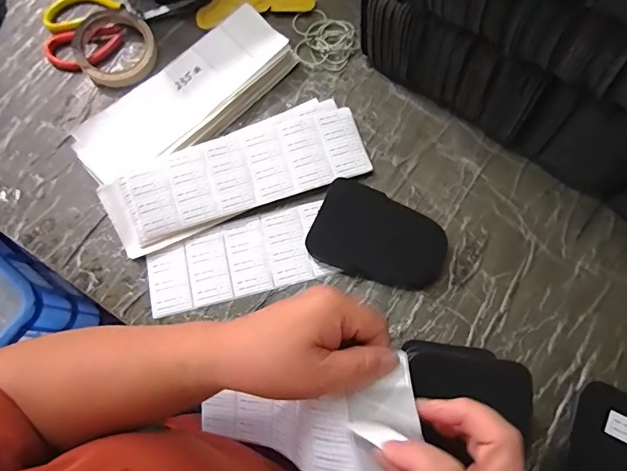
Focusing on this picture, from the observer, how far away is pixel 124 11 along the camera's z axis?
0.540 meters

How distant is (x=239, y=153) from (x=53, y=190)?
218mm

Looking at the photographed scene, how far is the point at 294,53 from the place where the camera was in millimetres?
517

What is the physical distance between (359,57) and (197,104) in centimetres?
20.2

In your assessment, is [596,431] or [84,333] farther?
[596,431]

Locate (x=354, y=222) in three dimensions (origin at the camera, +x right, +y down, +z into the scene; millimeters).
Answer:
(44, -13, 447)

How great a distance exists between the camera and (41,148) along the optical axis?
51.6 cm

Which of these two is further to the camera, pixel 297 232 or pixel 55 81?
pixel 55 81

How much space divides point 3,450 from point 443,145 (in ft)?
1.505

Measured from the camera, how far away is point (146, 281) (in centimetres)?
45.6

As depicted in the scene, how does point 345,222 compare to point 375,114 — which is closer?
point 345,222

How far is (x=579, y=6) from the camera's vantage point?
308 mm

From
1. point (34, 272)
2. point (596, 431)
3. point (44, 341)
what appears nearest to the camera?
point (44, 341)

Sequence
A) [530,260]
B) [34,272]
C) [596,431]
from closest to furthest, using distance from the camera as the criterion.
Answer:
[596,431]
[530,260]
[34,272]

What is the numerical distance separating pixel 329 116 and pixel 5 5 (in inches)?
18.16

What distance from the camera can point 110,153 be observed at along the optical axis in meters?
0.482

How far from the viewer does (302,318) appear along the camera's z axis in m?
0.258

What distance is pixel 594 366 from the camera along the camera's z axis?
0.393m

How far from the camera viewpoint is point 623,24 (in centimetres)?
30.0

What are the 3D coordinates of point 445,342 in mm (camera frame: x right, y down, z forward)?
(129, 105, 411)

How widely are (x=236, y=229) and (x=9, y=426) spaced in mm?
255

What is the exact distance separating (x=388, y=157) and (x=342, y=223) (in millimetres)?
99

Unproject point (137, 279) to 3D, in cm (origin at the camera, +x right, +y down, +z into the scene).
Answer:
(-18.6, 4.7, 45.7)
